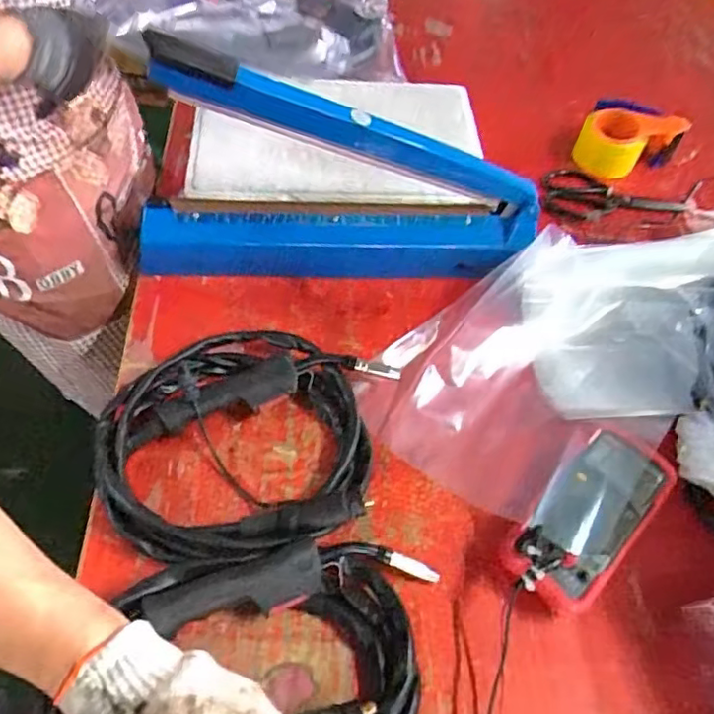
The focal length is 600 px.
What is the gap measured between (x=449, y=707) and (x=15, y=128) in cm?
71.4

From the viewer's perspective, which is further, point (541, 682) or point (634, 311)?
point (634, 311)

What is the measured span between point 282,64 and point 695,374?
63.0 cm

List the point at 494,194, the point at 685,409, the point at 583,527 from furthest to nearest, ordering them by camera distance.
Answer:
the point at 494,194, the point at 685,409, the point at 583,527

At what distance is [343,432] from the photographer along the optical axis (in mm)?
677

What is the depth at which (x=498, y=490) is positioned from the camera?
64.3 centimetres

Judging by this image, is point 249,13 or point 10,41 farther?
point 249,13

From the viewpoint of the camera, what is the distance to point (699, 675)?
564mm

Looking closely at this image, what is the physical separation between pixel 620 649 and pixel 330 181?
0.642 m

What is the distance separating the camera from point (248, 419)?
26.76 inches

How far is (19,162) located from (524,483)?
2.108 ft

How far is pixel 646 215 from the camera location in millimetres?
921

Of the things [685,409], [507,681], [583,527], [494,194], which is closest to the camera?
[507,681]

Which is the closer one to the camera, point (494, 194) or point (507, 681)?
point (507, 681)

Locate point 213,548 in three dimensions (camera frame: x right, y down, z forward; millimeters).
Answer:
(-136, 181, 571)

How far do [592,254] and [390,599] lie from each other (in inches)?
20.30

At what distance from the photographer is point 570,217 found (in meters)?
0.900

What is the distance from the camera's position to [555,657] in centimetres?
57.0

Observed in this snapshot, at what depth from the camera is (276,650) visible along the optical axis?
0.554m

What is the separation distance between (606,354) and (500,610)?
0.337 metres

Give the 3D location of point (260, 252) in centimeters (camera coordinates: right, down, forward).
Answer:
(-12.5, -13.5, 78.4)

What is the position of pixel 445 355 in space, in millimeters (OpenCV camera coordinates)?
(104, -2, 710)

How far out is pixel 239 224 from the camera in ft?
2.446
